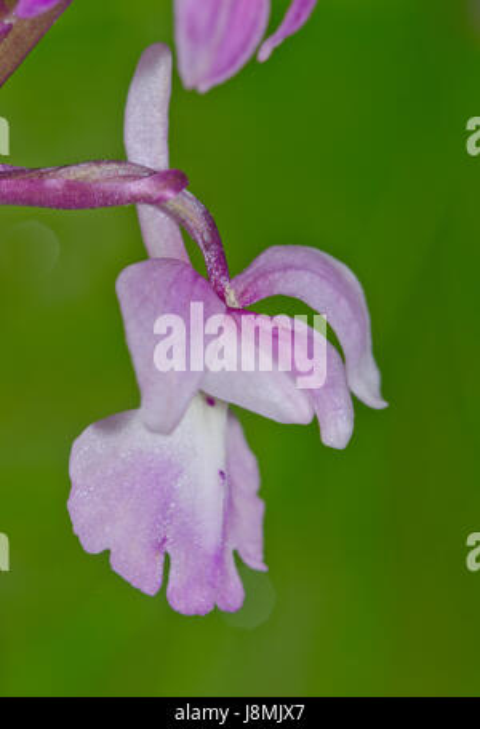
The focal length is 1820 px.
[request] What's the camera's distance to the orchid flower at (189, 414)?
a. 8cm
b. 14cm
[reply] a. 8cm
